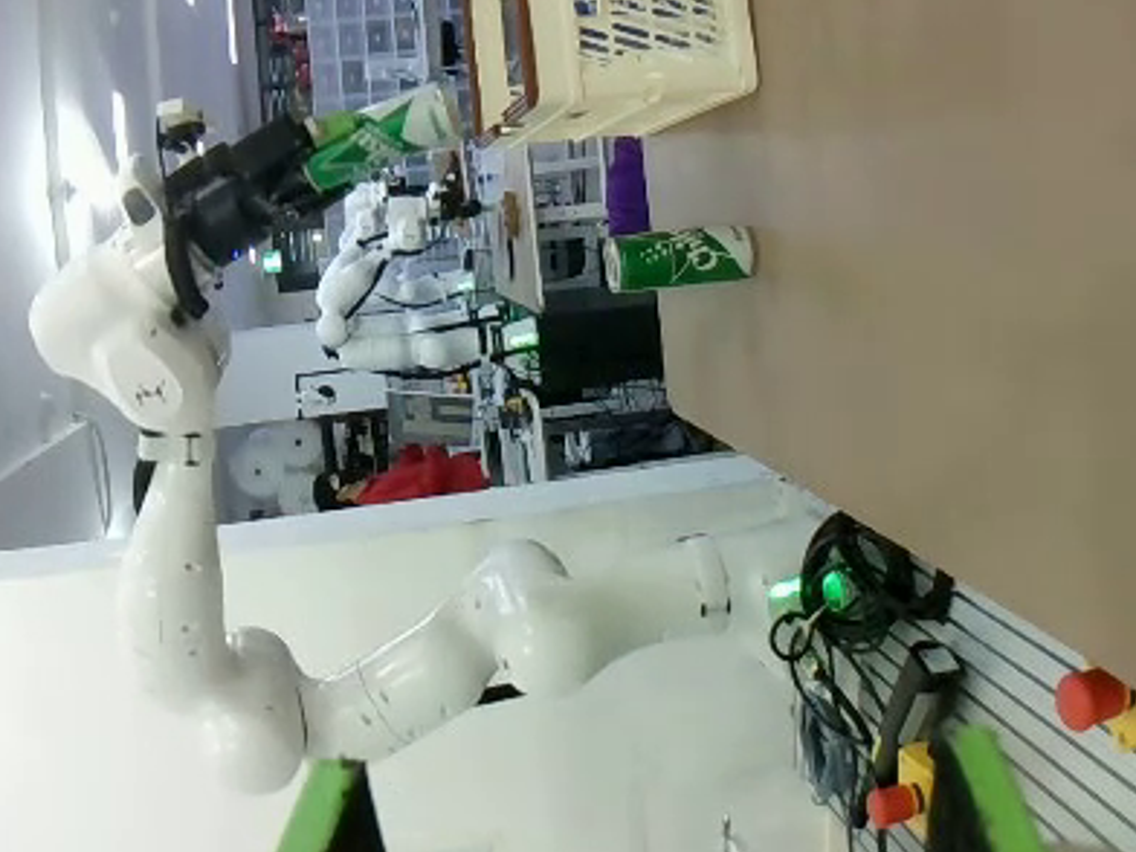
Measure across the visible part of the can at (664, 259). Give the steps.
True size ~ 13.6 cm
Edge pixels: (604, 266), (751, 251)
Size in pixels = sqrt((751 - 604)**2 + (266 - 251)**2) = 148 px
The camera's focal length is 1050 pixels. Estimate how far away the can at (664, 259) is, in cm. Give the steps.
Distance = focal length * true size / size in pixels = 1050 * 13.6 / 148 = 96.5 cm
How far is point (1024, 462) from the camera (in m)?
0.570
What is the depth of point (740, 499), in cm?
224.3
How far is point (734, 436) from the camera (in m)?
1.079
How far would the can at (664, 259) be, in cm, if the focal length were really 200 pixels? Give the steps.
Distance = focal length * true size / size in pixels = 200 * 13.6 / 148 = 18.4 cm
